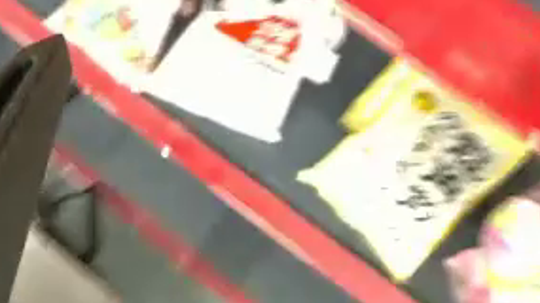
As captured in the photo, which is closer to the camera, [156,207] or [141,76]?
[141,76]

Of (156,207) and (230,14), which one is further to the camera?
(156,207)

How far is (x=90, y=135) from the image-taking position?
1.013 meters

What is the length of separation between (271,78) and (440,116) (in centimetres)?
16.8

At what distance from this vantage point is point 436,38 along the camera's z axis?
209 millimetres

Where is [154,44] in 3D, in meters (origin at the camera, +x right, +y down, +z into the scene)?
(-0.116, -0.108, 0.621)

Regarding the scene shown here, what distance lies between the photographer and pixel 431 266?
1.935 feet

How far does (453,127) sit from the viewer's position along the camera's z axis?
1.987 ft

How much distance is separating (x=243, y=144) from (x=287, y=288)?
42.7cm

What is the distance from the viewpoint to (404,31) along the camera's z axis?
0.696 ft

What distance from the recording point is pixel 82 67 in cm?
64.1

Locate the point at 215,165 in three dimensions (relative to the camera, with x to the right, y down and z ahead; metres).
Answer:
(-0.054, 0.014, 0.624)

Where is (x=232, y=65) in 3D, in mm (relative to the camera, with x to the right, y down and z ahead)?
(-37, -84, 607)

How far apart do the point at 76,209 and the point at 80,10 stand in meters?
0.446

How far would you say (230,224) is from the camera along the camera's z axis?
0.998 m

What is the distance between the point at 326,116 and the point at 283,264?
0.419 meters

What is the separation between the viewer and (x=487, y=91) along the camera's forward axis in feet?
0.685

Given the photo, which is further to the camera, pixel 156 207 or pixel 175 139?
pixel 156 207

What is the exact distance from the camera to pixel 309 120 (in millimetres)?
624

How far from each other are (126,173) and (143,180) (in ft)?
0.099

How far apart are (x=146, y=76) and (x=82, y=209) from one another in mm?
442
